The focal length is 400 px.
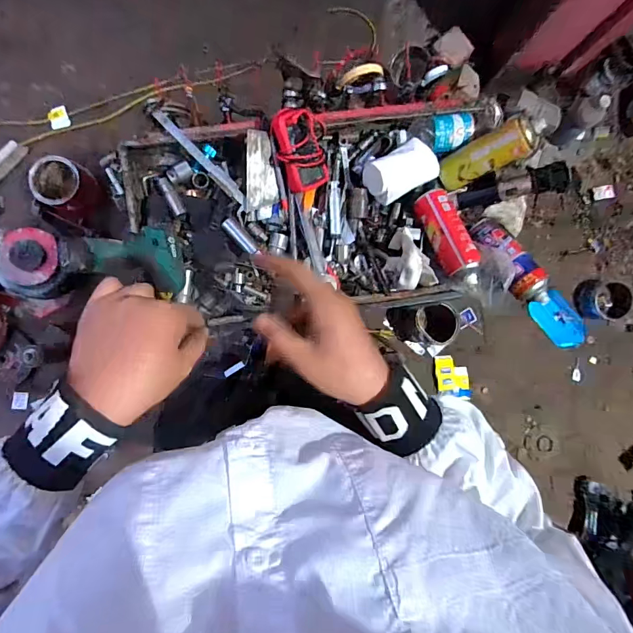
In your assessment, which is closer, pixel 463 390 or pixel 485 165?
pixel 485 165

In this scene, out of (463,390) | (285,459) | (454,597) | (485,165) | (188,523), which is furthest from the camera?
(463,390)

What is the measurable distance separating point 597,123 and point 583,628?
5.773ft

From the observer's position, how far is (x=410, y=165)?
0.747 m

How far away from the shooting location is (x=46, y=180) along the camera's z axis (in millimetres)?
1364

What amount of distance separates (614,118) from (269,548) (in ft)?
6.547

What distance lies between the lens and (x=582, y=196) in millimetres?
1566

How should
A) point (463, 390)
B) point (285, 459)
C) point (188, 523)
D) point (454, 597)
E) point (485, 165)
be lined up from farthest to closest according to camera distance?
point (463, 390), point (485, 165), point (285, 459), point (188, 523), point (454, 597)

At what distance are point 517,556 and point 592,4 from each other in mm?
1553

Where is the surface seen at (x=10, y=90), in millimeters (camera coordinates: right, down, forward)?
(-1156, -851, 1512)

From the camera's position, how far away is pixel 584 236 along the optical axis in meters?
1.571

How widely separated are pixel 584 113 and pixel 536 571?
1.721 metres

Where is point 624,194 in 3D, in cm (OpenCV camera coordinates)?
(126.3, -49.9, 164.1)

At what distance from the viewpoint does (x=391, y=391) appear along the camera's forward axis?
32.3 cm

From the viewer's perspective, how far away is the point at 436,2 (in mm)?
1492

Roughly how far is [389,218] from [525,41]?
3.344 feet

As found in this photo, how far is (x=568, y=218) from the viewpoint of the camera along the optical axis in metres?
1.577

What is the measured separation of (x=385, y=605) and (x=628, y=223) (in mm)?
1966

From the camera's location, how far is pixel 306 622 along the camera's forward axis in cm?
20.2

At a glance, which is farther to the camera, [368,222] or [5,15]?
[5,15]

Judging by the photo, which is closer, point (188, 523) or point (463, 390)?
point (188, 523)

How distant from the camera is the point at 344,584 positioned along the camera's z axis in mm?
216

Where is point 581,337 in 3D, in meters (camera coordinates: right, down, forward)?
(1.010, 0.081, 1.526)
